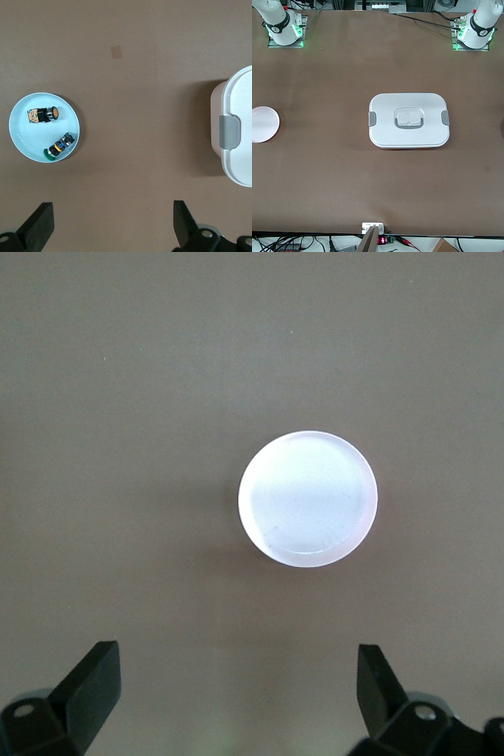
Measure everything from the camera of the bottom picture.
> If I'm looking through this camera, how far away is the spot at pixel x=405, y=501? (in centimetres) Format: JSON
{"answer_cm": 55.3}
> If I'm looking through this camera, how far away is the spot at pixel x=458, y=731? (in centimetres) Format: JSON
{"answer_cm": 10.1}
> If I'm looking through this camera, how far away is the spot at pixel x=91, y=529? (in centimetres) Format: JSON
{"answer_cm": 57.1}
